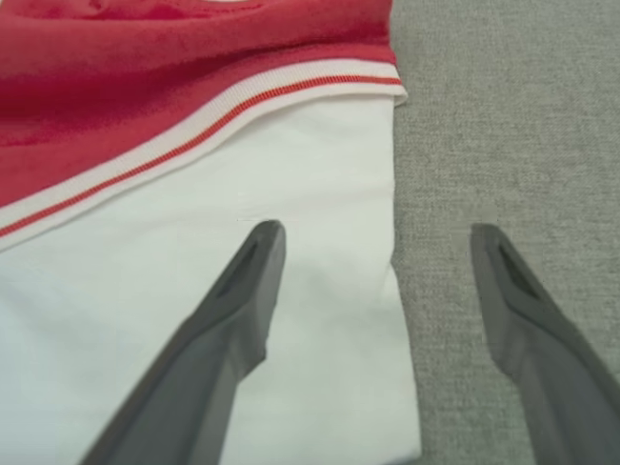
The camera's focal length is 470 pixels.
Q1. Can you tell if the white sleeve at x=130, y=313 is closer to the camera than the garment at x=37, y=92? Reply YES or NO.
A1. YES

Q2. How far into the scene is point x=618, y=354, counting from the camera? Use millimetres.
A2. Around 107 millimetres.

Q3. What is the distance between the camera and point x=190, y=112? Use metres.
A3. Somewhere near 0.158 metres.

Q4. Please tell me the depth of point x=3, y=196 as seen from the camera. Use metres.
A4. Somewhere near 0.151 metres.

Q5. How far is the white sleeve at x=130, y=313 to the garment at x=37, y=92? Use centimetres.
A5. About 8.0 centimetres apart.

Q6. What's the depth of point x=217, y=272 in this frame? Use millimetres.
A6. Roughly 131 millimetres.

